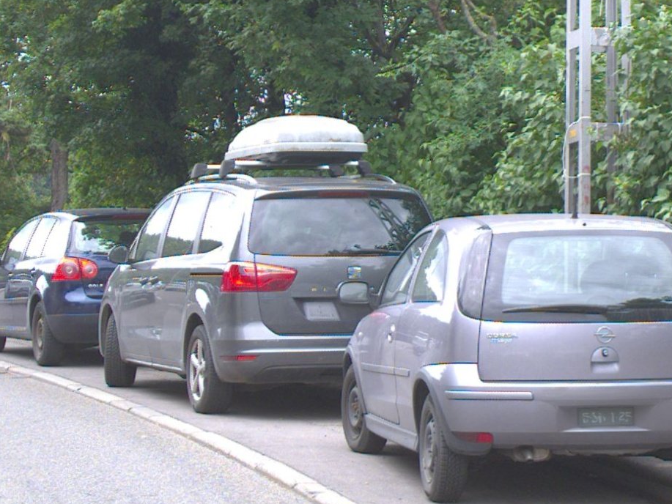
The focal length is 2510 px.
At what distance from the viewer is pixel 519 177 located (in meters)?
18.2

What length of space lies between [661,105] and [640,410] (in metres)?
4.57

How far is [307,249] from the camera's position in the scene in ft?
57.4

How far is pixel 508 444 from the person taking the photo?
1214cm

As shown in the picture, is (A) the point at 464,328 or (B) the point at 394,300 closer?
(A) the point at 464,328

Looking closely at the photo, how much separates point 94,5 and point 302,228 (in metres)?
10.1

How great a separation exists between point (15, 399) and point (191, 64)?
9211mm

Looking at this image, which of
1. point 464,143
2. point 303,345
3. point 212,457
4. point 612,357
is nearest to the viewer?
point 612,357

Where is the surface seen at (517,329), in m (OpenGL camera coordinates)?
(0.88, -0.37, -12.21)

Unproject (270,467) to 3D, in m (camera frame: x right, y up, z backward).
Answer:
(-0.38, -1.21, -14.28)

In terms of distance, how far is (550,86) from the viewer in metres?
19.9

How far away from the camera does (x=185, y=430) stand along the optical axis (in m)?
17.1

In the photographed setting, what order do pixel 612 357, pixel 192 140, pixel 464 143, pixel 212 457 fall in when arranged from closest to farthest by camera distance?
1. pixel 612 357
2. pixel 212 457
3. pixel 464 143
4. pixel 192 140

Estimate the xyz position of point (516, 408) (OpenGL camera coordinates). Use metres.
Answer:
(0.87, -0.75, -12.07)

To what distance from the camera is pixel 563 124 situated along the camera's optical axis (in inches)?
704

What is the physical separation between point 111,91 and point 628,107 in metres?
15.0

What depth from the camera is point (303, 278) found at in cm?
1743

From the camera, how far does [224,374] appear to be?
1802 cm

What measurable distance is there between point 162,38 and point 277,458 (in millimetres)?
15946

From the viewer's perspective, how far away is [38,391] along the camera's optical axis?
2108cm

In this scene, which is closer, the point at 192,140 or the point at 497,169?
the point at 497,169

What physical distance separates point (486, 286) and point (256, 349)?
5294 millimetres

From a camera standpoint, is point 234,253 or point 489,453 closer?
point 489,453
